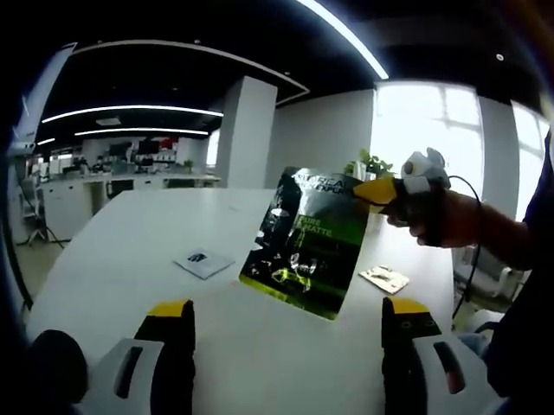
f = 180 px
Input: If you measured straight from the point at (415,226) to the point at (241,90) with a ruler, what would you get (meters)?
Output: 3.166
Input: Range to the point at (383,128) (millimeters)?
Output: 2149
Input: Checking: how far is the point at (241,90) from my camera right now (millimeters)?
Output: 2395
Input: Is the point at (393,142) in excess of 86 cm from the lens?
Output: Yes.
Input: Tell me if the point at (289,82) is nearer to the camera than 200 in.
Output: Yes.
